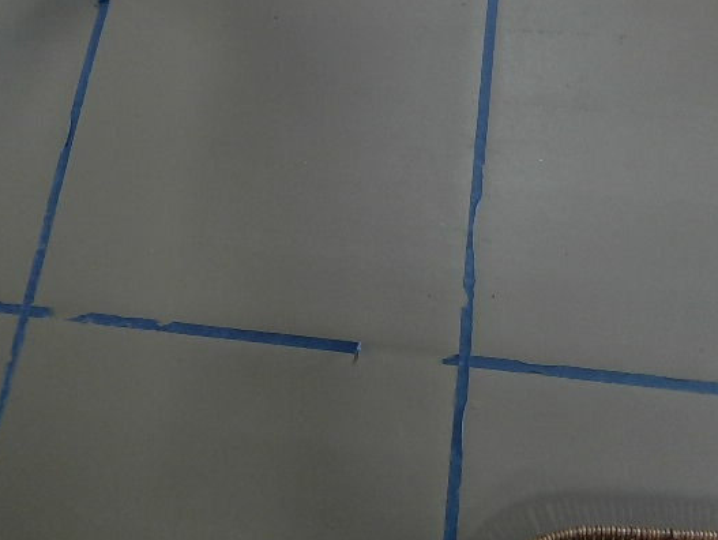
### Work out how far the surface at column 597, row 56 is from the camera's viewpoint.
around 59.6 cm

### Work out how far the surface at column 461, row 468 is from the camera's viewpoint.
around 51.4 cm

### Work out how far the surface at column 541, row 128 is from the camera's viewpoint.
around 58.1 cm

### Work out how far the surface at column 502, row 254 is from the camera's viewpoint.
around 55.5 cm

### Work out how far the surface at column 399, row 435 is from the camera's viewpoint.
around 52.3 cm

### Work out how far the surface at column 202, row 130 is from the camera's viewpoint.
around 60.3 cm

